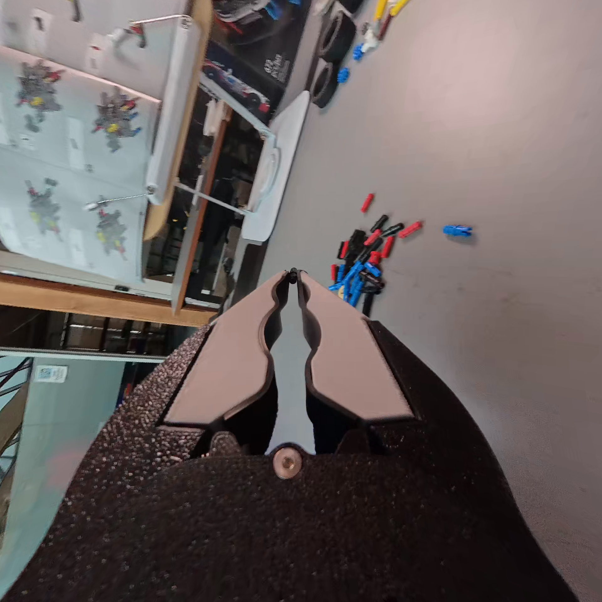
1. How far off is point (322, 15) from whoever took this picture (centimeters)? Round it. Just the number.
38
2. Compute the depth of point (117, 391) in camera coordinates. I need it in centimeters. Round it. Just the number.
361
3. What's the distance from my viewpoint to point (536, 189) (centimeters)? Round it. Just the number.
12
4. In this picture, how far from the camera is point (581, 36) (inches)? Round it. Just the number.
4
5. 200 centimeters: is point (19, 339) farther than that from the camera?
Yes.
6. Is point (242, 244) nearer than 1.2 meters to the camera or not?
Yes.
